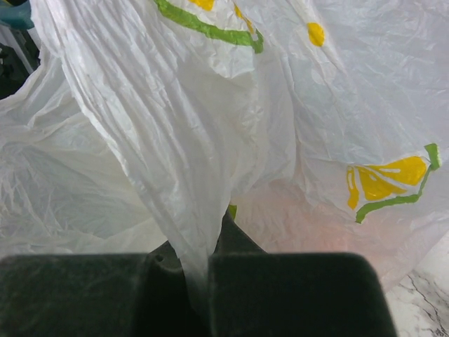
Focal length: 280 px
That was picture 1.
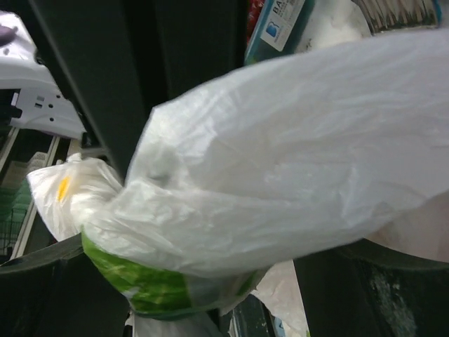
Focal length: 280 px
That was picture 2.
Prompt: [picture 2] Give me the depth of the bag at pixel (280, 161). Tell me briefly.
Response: The depth is 6.7 centimetres.

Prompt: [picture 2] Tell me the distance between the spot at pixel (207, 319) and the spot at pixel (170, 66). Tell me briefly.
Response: About 7.5 centimetres.

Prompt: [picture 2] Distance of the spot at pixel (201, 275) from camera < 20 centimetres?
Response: yes

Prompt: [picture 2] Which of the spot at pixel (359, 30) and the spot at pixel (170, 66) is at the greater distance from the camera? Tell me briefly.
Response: It would be the spot at pixel (359, 30).

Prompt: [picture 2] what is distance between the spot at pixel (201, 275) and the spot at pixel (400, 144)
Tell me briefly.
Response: It comes to 5.8 centimetres.

